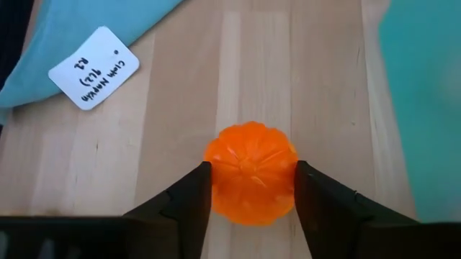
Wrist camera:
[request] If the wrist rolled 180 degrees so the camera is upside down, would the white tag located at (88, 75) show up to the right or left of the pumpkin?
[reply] right
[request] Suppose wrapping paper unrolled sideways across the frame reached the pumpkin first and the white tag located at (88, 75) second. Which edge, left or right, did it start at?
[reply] right
